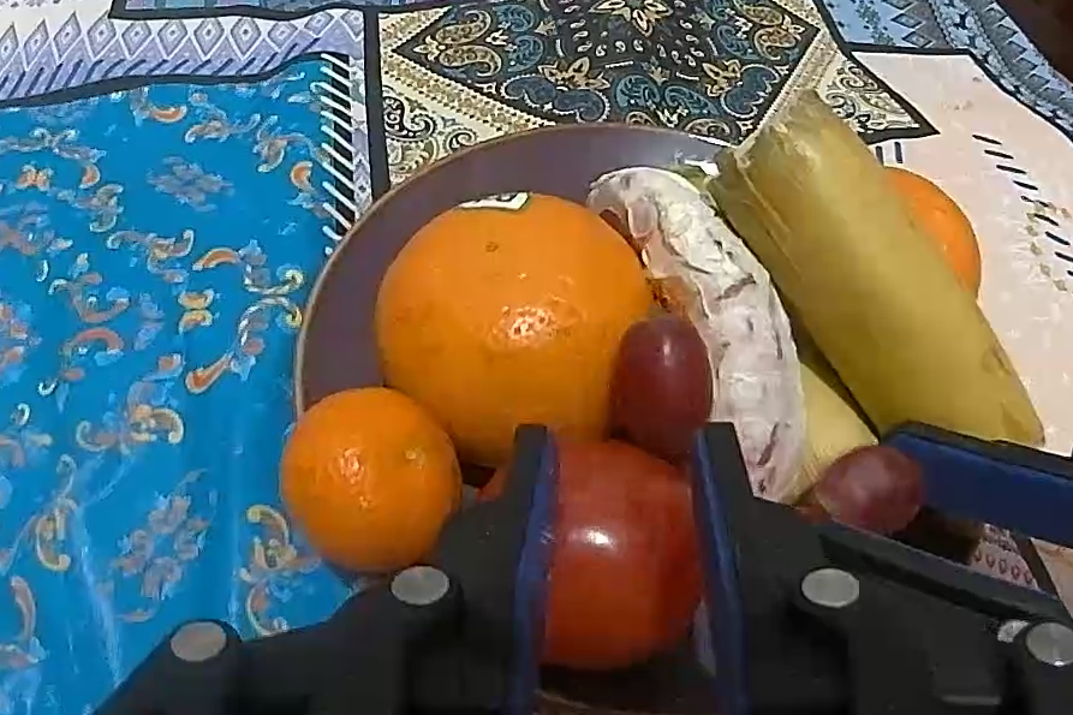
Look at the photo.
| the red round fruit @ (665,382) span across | 0.021 m |
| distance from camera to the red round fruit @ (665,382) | 0.143 m |
